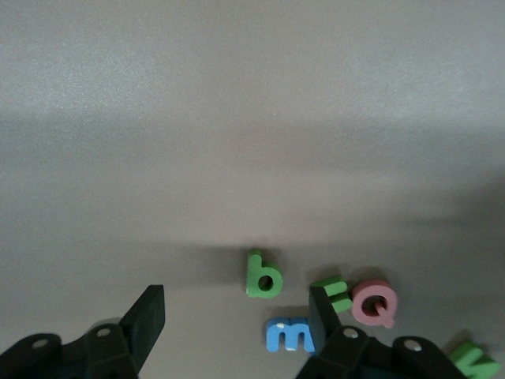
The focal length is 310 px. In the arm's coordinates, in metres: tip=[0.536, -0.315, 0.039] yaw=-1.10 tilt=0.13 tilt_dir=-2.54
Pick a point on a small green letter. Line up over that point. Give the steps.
Small green letter: pixel (263, 283)
Where the gripper would land: (238, 267)
Offset right in the picture: about 0.018 m
Offset up in the picture: about -0.014 m
Picture right, in the arm's axes = (cos(yaw), sin(yaw)) = (cos(-1.10), sin(-1.10)) = (0.454, -0.891)
Picture up, in the arm's axes = (-sin(yaw), cos(yaw)) = (0.891, 0.454)
Move = offset right * picture right + offset up * picture up = 0.018 * (0.454, -0.891) + (-0.014) * (0.891, 0.454) = (-0.004, -0.022) m
Target = tip + move = (0.536, -0.315) + (-0.004, -0.022) = (0.532, -0.337) m
Distance to move = sqrt((-0.004)^2 + (-0.022)^2) = 0.022 m
Lined up to begin with (within 0.02 m)? 0.022 >= 0.02, so no
